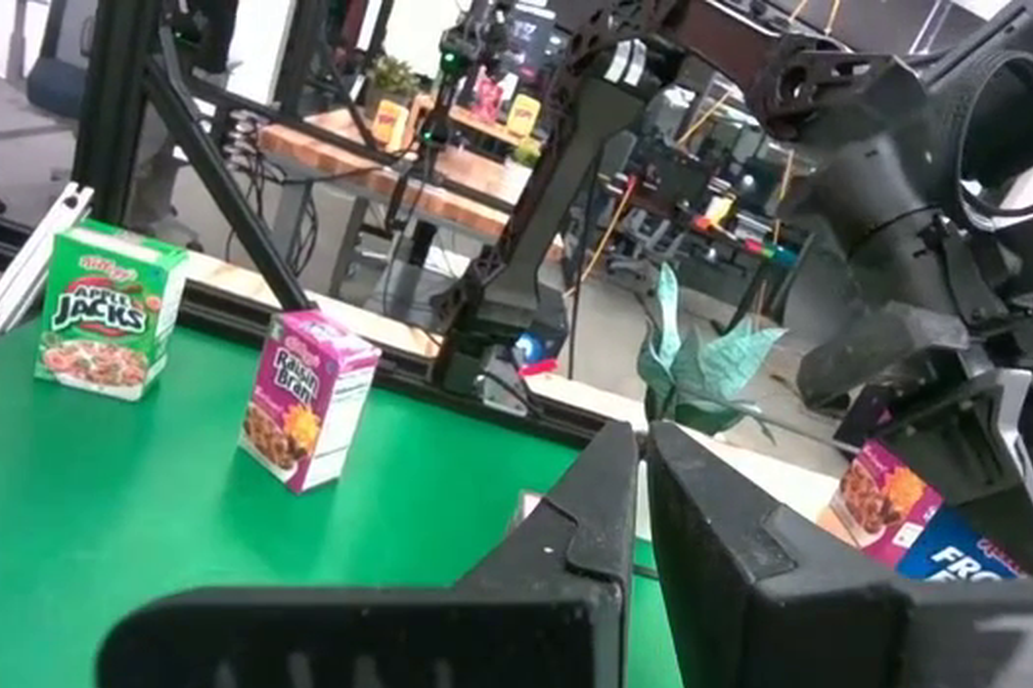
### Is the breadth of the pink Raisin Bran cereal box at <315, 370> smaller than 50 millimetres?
No

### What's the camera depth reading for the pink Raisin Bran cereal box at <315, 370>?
About 461 millimetres

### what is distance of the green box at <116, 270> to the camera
About 470 millimetres

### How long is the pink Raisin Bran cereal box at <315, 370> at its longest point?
About 128 millimetres

